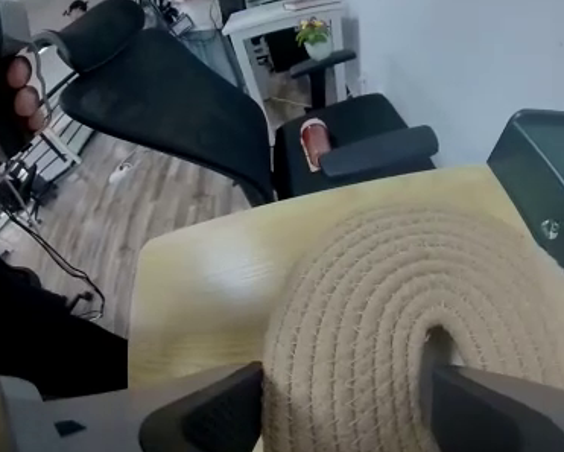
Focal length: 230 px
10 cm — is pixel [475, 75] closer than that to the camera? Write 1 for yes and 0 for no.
0

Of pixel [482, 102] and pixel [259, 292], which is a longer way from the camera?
Pixel [482, 102].

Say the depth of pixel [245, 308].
21.3 cm.

